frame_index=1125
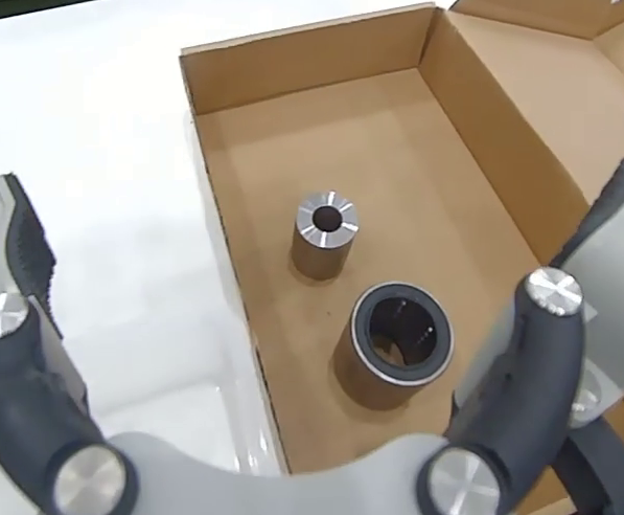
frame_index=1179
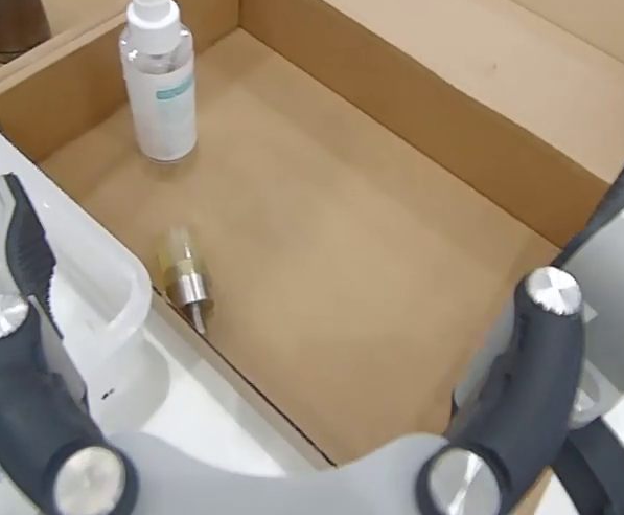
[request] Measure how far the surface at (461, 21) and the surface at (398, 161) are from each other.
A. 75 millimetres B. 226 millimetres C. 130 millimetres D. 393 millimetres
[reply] C.
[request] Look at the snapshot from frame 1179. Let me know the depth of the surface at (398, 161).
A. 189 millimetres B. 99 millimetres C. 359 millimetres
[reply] C.
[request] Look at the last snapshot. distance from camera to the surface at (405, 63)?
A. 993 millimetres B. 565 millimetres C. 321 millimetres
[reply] C.
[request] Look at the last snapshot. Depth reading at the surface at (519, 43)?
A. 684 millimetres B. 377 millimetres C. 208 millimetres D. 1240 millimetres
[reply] B.
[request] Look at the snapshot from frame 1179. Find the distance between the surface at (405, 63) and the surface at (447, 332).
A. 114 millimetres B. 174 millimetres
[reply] B.
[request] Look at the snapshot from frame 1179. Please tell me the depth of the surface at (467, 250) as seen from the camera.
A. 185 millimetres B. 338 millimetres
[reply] B.
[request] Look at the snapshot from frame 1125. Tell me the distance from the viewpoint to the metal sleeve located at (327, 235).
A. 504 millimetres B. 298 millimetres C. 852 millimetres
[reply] B.
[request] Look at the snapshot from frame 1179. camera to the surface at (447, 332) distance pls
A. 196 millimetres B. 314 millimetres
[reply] B.
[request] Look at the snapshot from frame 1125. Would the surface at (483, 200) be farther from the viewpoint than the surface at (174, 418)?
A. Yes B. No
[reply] A.
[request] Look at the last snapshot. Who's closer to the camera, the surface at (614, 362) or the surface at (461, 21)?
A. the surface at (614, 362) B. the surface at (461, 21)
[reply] A.
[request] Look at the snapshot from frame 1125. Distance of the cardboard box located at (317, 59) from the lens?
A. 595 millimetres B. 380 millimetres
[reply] B.
